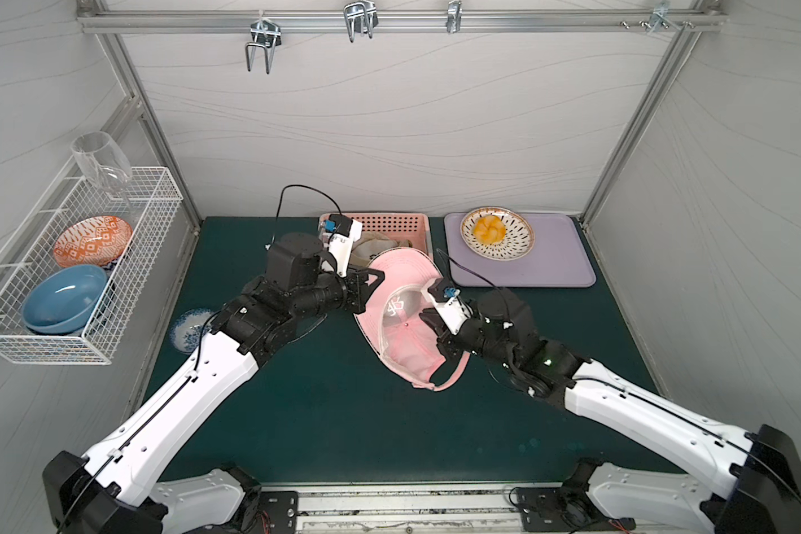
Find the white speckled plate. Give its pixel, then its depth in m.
(517, 243), 1.164 m
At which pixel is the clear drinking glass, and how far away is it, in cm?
(115, 173), 69.8 cm
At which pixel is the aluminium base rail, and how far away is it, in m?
(337, 515), 0.760 m
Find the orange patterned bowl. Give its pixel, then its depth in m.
(109, 236), 0.732 m
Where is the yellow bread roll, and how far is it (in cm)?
(489, 229), 116.6 cm
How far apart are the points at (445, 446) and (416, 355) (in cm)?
18.9
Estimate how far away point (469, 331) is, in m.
0.66
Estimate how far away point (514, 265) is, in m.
1.11
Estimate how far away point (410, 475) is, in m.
0.79
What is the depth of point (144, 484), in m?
0.41
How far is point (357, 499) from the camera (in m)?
0.77
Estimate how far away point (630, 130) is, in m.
1.03
